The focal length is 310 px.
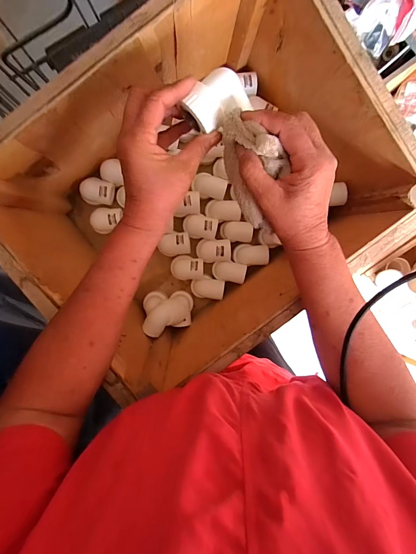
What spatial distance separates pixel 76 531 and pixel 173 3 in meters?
0.415

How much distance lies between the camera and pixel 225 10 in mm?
350

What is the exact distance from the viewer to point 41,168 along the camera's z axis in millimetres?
388

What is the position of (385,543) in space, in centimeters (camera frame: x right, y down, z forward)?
(9.4, 14.2, 16.4)

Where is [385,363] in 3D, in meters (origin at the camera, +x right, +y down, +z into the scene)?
(0.169, 0.082, 0.293)

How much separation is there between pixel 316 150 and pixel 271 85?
0.846 ft

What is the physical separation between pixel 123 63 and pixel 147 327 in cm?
34.9

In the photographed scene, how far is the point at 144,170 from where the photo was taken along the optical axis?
26.5cm

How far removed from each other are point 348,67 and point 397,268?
37.77 inches

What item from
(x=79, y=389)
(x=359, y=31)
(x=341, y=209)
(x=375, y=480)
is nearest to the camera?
(x=375, y=480)

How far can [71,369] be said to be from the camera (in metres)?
0.283

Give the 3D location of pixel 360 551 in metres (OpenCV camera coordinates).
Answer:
(0.079, 0.142, 0.159)

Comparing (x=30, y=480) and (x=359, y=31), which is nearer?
(x=30, y=480)

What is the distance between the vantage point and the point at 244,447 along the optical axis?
219mm

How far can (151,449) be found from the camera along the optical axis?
217 mm

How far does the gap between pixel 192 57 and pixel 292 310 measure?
0.344 meters

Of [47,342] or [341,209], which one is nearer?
[47,342]

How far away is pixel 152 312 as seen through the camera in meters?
0.504

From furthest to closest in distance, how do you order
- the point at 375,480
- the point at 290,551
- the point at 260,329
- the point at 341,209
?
1. the point at 341,209
2. the point at 260,329
3. the point at 375,480
4. the point at 290,551

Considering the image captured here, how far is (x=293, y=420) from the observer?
241 millimetres

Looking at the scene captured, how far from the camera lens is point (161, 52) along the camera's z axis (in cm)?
34.2

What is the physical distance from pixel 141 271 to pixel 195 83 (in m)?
0.175

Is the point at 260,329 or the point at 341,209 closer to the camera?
the point at 260,329
